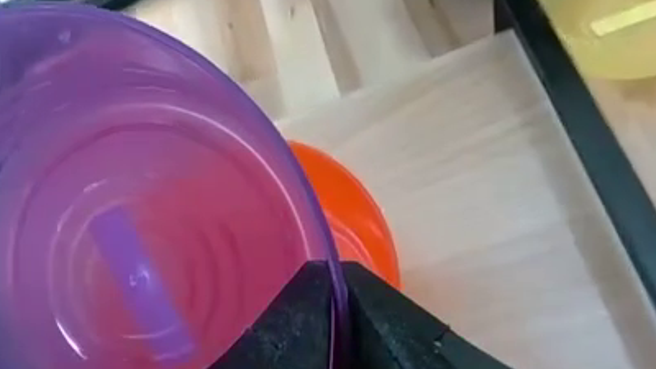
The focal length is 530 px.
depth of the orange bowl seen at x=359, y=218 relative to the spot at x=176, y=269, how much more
About 4.7 centimeters.
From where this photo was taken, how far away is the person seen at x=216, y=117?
I don't see a person.
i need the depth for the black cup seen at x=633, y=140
I don't see a black cup.
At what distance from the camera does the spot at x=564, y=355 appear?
It's 18.3 centimeters away.
